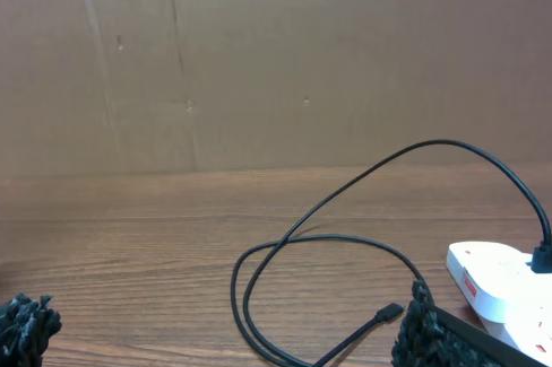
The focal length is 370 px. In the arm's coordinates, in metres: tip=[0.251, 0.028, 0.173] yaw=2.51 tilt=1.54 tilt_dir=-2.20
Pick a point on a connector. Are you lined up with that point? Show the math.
Connector: at (544, 259)
Where the gripper would land if it went straight down: below the image
Gap right in the image ≈ 0.218 m
Gap up in the image ≈ 0.143 m
Image right, in the arm's axes = (cos(yaw), sin(yaw)) = (cos(2.51), sin(2.51)) = (-0.807, 0.590)
Image up, in the arm's axes = (-sin(yaw), cos(yaw)) = (-0.590, -0.807)
Move = gap right × image right + gap up × image up = 0.218 × (-0.807, 0.590) + 0.143 × (-0.590, -0.807) = (-0.260, 0.013) m
New position = tip + move = (0.251, 0.028) + (-0.260, 0.013) = (-0.009, 0.041) m
Distance to move = √((-0.260)² + 0.013²) = 0.260 m
Lined up (within 0.02 m)? 0.260 ≥ 0.02, so no
